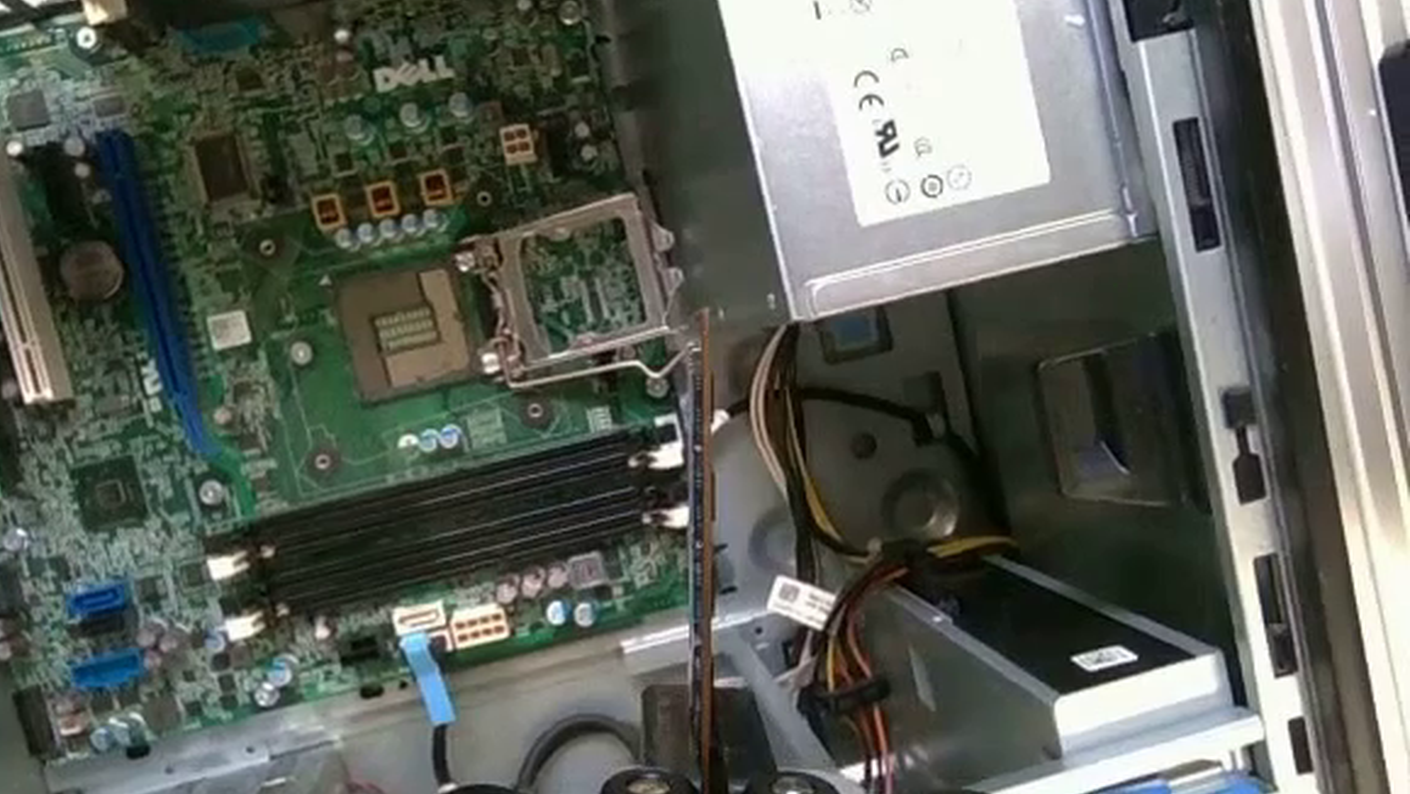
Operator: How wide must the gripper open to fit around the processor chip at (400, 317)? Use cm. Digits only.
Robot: 3.9
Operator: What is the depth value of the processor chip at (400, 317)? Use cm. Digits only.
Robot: 32.9
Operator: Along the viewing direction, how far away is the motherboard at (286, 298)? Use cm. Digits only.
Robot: 32.7
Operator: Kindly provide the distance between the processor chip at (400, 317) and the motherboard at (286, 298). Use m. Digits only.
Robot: 0.039
